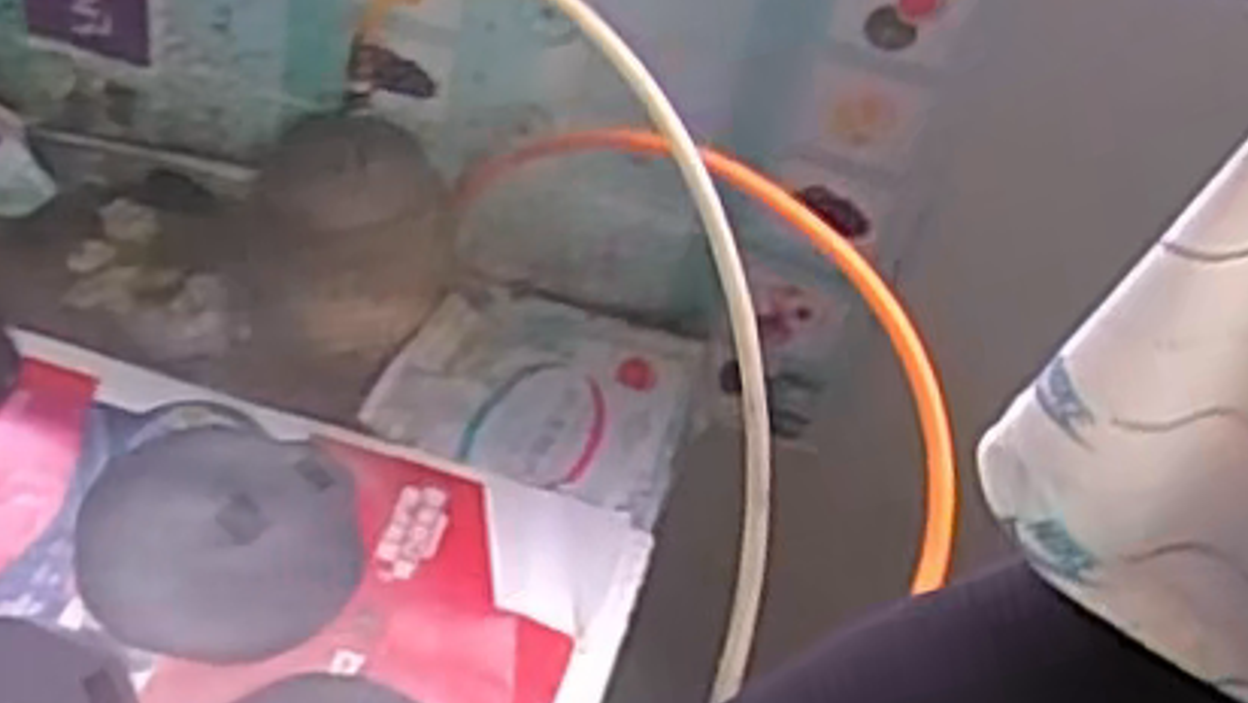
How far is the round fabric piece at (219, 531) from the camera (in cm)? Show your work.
Edge pixels: (72, 544), (363, 544)
Physical size ≈ 15.4 cm
Apparent size = 363 - 72 = 291 px
Focal length ≈ 1730 px
Depth = focal length · physical size / apparent size = 1730 · 15.4 / 291 = 91.6 cm
